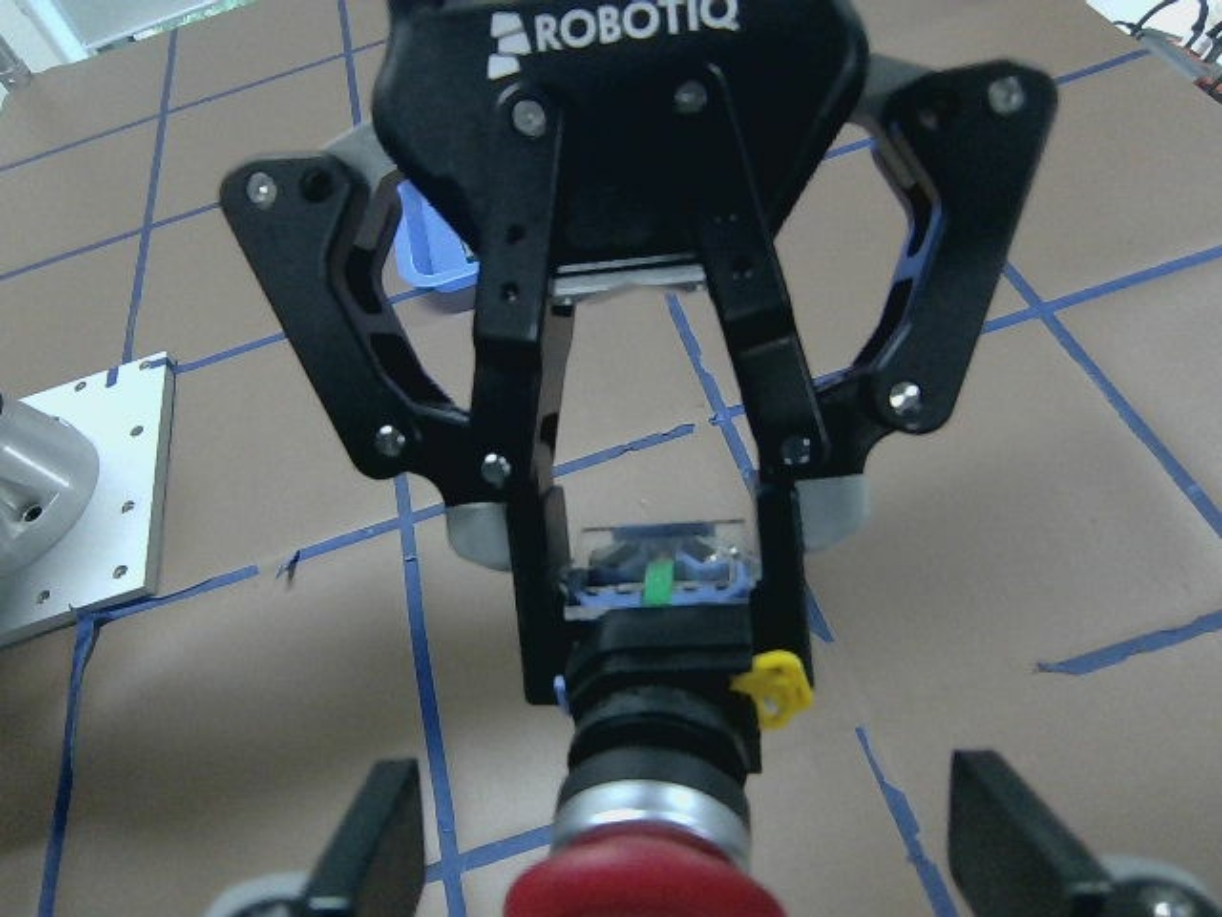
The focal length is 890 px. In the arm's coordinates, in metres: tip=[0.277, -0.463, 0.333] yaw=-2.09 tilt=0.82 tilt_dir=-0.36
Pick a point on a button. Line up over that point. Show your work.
Button: at (659, 765)
Spot straight below the gripper: (680, 778)
Error right in the image ≈ -0.001 m
Error up in the image ≈ -0.006 m
Image right, in the arm's axes = (cos(yaw), sin(yaw)) = (cos(-2.09), sin(-2.09)) = (-0.496, -0.868)
Image up, in the arm's axes = (-sin(yaw), cos(yaw)) = (0.868, -0.496)
Move = error right * image right + error up * image up = -0.001 * (-0.496, -0.868) + (-0.006) * (0.868, -0.496) = (-0.005, 0.004) m
New position = tip + move = (0.277, -0.463) + (-0.005, 0.004) = (0.272, -0.459) m
Length of the move = sqrt((-0.005)^2 + 0.004^2) = 0.006 m
Lined up to begin with (within 0.02 m)? 0.006 < 0.02, so yes
